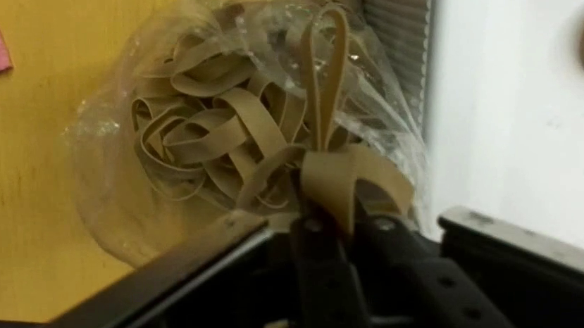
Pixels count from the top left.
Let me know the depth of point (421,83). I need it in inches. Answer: 10.3 in
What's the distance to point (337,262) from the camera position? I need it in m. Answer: 0.109 m
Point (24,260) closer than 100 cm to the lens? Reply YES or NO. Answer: YES
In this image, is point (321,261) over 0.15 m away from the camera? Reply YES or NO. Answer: NO
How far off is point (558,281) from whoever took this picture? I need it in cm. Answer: 11.3 cm
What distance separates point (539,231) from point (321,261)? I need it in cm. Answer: 21.4 cm
